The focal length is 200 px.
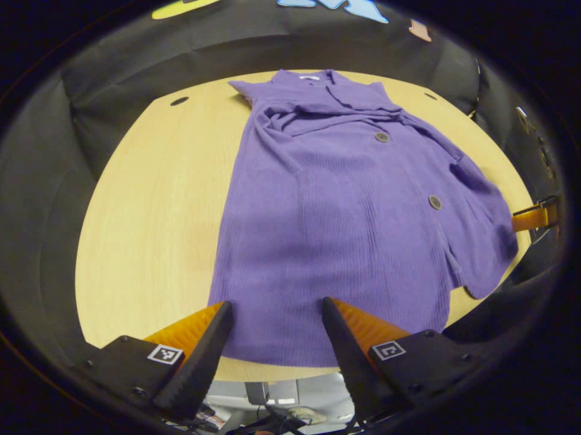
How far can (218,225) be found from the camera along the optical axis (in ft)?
0.631

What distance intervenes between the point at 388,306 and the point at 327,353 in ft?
0.240

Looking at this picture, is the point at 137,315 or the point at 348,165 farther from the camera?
the point at 348,165

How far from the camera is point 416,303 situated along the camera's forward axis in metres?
0.145

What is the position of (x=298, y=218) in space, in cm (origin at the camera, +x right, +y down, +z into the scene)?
(0.7, 0.1, 18.9)

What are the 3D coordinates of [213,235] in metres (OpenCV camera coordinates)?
(-0.078, 0.021, 0.187)

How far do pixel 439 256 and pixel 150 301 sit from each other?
0.320m

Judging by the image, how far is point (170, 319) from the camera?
0.460 feet

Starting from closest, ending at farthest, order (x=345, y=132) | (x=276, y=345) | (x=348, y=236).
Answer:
(x=276, y=345)
(x=348, y=236)
(x=345, y=132)

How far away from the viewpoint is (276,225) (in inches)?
7.28

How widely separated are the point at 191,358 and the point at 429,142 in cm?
43.4

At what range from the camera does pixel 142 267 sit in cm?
16.6

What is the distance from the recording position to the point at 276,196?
0.203 meters

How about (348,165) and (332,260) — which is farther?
(348,165)

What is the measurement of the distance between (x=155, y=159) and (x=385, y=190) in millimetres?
349

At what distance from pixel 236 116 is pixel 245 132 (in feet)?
0.288

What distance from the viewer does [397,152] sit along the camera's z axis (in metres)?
0.246

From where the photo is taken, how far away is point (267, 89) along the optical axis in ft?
1.035

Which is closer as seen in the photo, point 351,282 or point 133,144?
point 351,282

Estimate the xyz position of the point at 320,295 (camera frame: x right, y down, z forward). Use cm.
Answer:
(2.7, 7.6, 15.4)

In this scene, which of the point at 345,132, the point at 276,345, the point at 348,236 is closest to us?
the point at 276,345

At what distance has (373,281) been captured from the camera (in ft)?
0.515

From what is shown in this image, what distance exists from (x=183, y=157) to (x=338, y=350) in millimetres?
316
